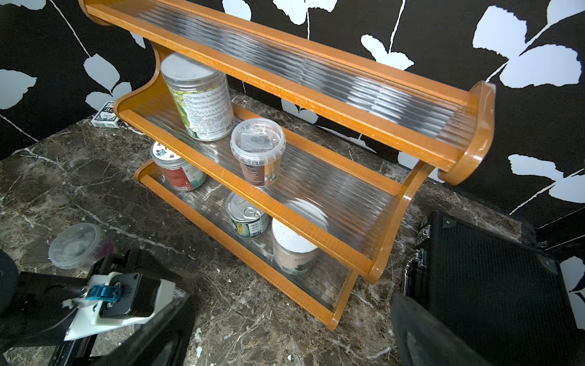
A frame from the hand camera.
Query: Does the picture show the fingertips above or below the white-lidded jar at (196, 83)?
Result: The fingertips appear below the white-lidded jar at (196, 83) in the picture.
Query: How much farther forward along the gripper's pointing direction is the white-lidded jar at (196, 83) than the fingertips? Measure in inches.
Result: Roughly 9.1 in ahead of the tips.
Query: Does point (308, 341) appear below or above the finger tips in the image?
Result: In the image, point (308, 341) is below the finger tips.
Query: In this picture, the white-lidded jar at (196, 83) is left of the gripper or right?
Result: Should be left.
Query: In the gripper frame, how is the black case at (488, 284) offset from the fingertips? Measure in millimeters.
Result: You'd move 314 mm to the right, 184 mm down and 167 mm forward.
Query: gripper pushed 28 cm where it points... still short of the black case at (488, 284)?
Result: Nope.
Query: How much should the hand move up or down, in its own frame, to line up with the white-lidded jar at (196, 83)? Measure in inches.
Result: The gripper should go 3.3 in up.
